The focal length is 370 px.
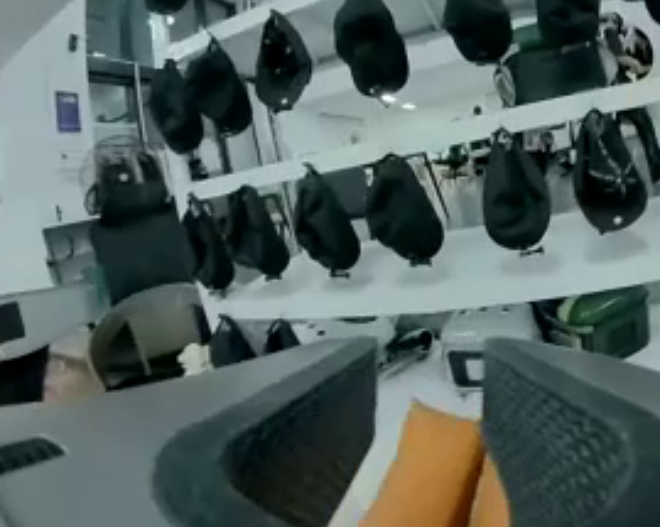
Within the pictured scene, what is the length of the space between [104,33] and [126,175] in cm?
191.1

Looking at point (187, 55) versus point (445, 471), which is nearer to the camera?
point (445, 471)

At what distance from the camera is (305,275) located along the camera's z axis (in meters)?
1.237

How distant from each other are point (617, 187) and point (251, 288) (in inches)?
41.79

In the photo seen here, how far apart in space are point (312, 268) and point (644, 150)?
303.2cm

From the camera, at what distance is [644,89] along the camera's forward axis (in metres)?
0.512

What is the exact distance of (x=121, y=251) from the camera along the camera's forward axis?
1.873 meters

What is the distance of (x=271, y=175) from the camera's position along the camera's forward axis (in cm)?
93.8

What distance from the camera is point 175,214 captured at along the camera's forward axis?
197.8cm

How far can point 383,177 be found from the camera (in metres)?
0.745

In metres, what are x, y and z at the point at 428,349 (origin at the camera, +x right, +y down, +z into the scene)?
(0.378, 0.353, 1.482)

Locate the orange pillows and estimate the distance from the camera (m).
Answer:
[418, 484], 0.675 m

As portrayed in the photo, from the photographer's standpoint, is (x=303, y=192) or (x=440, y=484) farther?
(x=303, y=192)

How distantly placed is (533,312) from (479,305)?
20.57 inches

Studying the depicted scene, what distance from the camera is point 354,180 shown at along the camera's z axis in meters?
2.082

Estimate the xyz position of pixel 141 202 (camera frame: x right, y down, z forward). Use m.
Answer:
(-0.989, -0.277, 1.908)

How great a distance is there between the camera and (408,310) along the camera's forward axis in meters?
0.908

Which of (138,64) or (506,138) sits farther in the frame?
(138,64)
